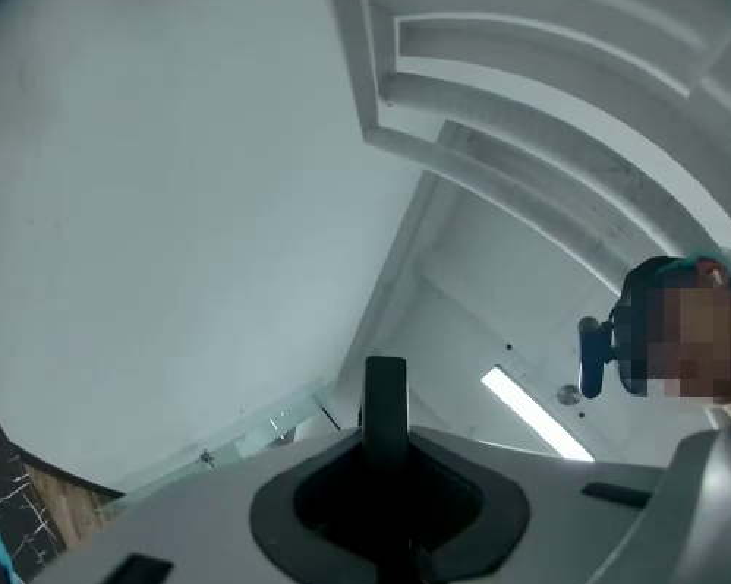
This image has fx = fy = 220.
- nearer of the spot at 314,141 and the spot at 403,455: the spot at 403,455
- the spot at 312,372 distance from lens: 175.4cm
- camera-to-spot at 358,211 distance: 109.9cm
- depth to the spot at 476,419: 216.8cm
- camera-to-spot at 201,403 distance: 99.9cm
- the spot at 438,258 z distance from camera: 221.7cm
